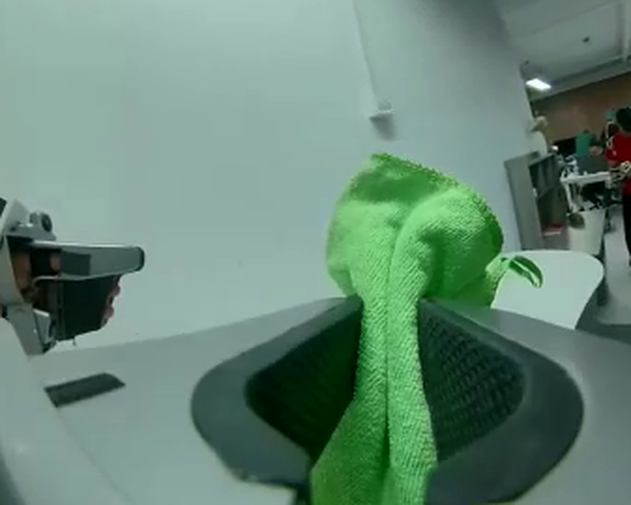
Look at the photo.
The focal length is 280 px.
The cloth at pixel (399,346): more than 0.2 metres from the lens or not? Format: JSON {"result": false}
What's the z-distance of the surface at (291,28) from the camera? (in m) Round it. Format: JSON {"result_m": 0.66}
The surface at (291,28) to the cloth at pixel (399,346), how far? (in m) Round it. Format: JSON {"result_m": 0.87}
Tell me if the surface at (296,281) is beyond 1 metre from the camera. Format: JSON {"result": false}
